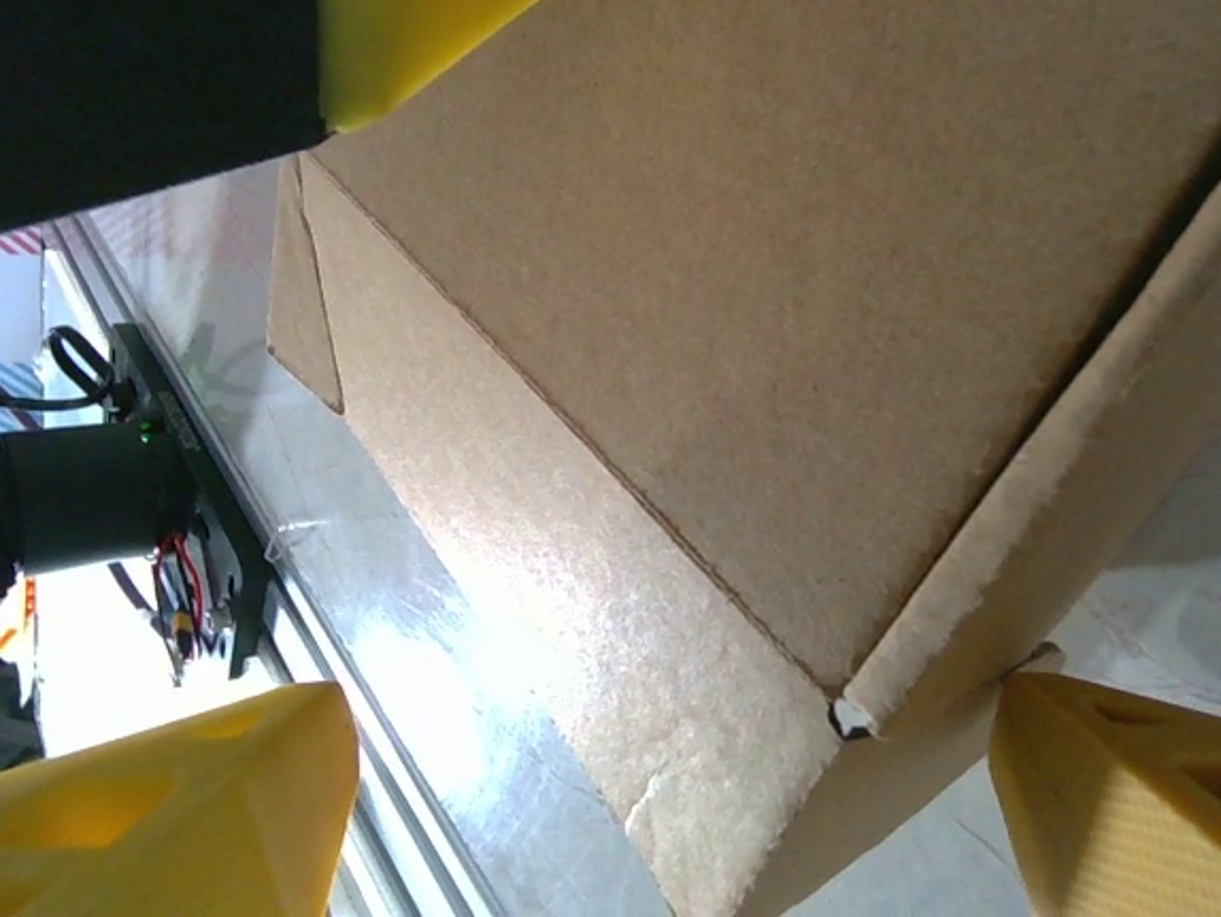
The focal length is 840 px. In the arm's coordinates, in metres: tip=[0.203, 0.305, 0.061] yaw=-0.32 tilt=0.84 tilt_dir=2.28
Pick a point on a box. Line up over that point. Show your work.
Box: pixel (779, 315)
Going straight down, the gripper lands at: (671, 724)
Offset right in the picture ~ 0.019 m
Offset up in the picture ~ 0.044 m
Picture right, in the arm's axes = (cos(yaw), sin(yaw)) = (cos(-0.32), sin(-0.32)) = (0.949, -0.315)
Picture up, in the arm's axes = (-sin(yaw), cos(yaw)) = (0.315, 0.949)
Move = offset right * picture right + offset up * picture up = 0.019 * (0.949, -0.315) + 0.044 * (0.315, 0.949) = (0.032, 0.036) m
New position = tip + move = (0.203, 0.305) + (0.032, 0.036) = (0.235, 0.341) m
Distance to move = sqrt(0.032**2 + 0.036**2) = 0.048 m
Lined up to begin with (within 0.02 m)? 0.048 >= 0.02, so no
